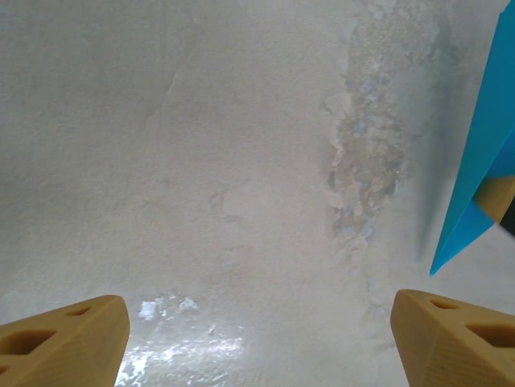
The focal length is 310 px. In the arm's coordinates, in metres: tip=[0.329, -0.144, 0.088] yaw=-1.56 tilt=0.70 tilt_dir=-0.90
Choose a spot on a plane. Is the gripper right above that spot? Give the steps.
Plane: at (479, 185)
Where the gripper would land: (175, 255)
Gap right in the image ≈ 0.202 m
Gap up in the image ≈ 0.033 m
Image right, in the arm's axes = (cos(yaw), sin(yaw)) = (cos(-1.56), sin(-1.56)) = (0.011, -1.000)
Image up, in the arm's axes = (-sin(yaw), cos(yaw)) = (1.000, 0.011)
Move = gap right × image right + gap up × image up = 0.202 × (0.011, -1.000) + 0.033 × (1.000, 0.011) = (0.035, -0.202) m
Target = tip + move = (0.329, -0.144) + (0.035, -0.202) = (0.364, -0.346) m
Length of the move = √(0.035² + (-0.202)²) = 0.205 m
Lined up (within 0.02 m)? 0.205 ≥ 0.02, so no
